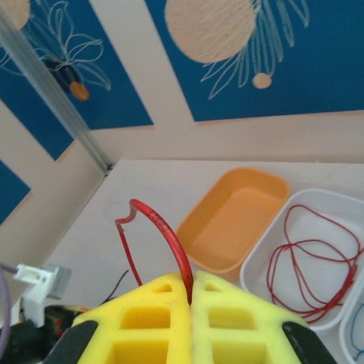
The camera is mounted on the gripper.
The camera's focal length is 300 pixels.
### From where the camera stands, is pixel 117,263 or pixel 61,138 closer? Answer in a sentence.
Pixel 117,263 is in front.

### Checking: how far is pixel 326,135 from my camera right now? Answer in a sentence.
The camera is 634 millimeters from pixel 326,135.

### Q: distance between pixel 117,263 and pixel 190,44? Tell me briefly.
Roughly 504 millimeters.

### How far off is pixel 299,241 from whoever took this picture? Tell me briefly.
Approximately 560 millimeters.

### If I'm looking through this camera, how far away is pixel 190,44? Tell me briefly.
Approximately 600 millimeters.

